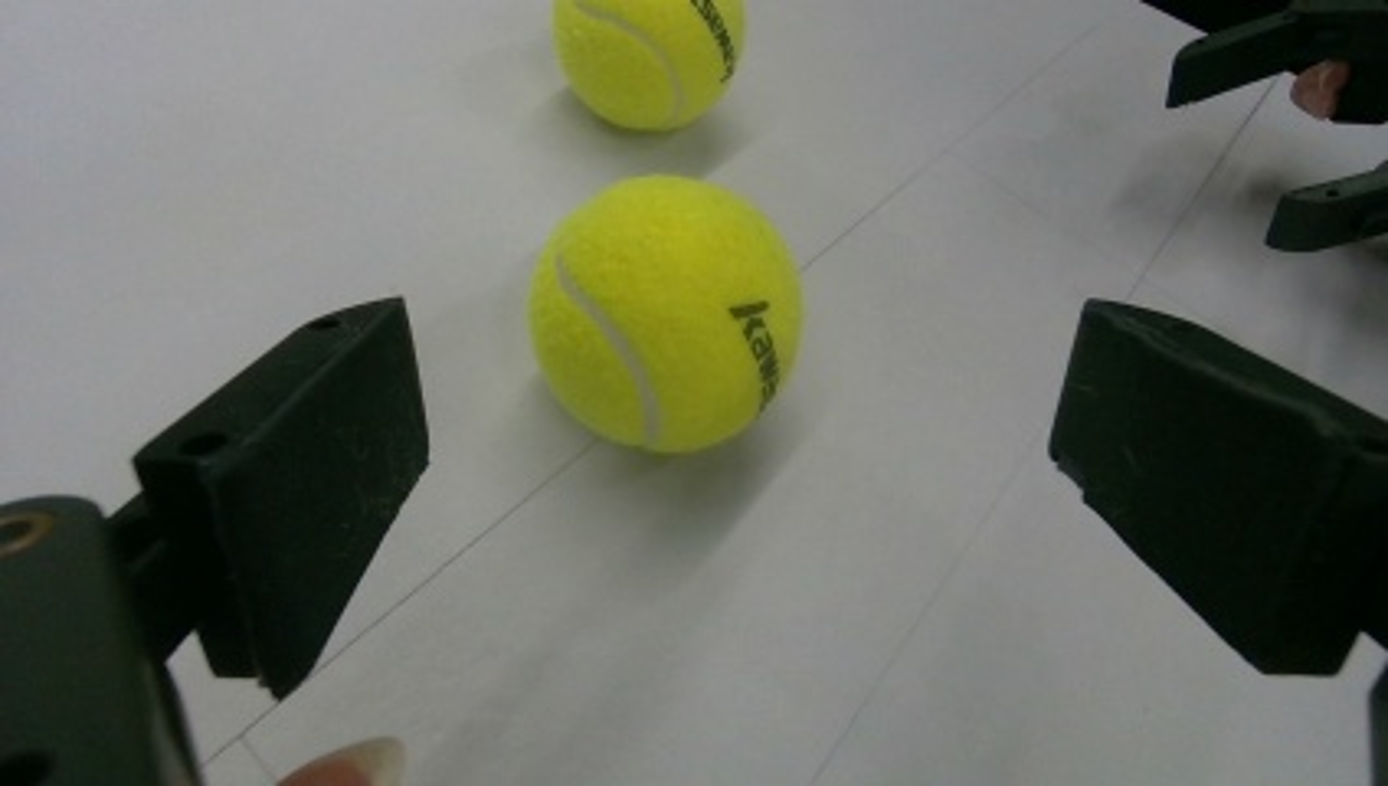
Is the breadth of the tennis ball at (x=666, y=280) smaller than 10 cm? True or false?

true

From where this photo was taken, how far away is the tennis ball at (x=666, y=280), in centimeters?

14.4

